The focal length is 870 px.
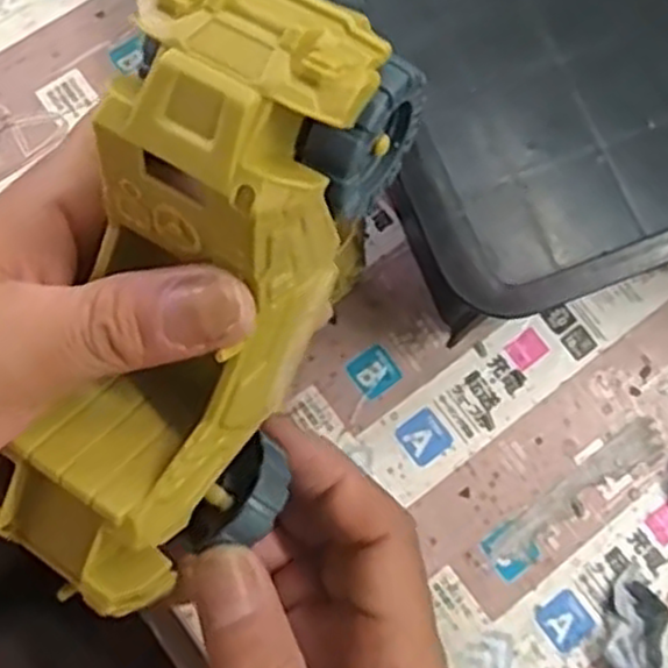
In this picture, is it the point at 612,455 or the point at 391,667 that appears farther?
the point at 612,455

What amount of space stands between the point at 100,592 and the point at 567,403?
240 mm

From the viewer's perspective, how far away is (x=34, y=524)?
243 millimetres

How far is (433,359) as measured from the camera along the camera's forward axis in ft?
1.29

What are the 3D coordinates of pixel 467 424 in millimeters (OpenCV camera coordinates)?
(59, 40, 389)

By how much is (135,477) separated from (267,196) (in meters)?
0.08

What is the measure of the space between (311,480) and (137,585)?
0.211ft

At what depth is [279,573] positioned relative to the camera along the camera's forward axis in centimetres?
28.9

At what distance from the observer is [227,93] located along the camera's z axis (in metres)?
0.17

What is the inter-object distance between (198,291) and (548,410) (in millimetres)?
238

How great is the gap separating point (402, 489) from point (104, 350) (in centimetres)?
20.8

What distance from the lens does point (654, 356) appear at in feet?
1.31

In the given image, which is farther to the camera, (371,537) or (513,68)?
(513,68)

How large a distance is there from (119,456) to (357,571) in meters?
0.08

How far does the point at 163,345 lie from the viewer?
200 millimetres

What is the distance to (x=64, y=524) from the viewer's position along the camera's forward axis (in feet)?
0.80

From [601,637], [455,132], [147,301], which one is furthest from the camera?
[455,132]

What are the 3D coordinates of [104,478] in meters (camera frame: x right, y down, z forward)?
(-0.056, 0.035, 0.214)

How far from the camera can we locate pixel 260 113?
0.17 meters

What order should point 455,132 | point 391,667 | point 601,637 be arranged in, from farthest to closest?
point 455,132 → point 601,637 → point 391,667

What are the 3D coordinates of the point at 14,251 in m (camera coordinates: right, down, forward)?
(-0.079, -0.020, 0.214)

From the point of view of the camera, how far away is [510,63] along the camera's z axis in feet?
1.39

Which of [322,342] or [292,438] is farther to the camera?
[322,342]
